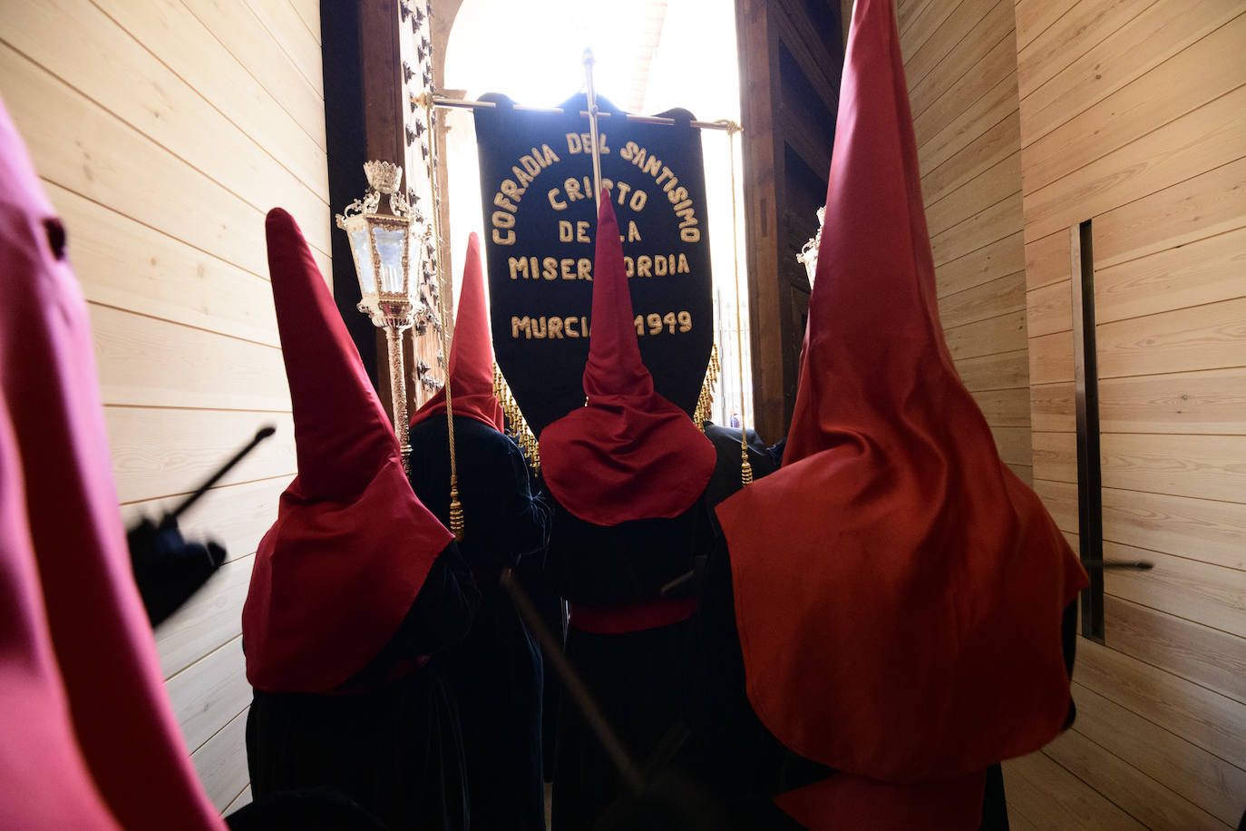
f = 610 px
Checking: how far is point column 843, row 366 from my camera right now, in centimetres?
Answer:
About 172.1 cm.
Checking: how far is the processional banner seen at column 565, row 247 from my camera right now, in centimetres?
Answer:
About 275.8 cm.
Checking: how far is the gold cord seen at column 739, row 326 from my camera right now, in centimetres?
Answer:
About 273.5 cm.
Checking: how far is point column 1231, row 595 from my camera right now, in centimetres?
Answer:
About 247.9 cm.
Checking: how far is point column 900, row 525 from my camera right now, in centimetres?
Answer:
About 158.4 cm.
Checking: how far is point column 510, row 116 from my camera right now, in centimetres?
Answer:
About 268.6 cm.
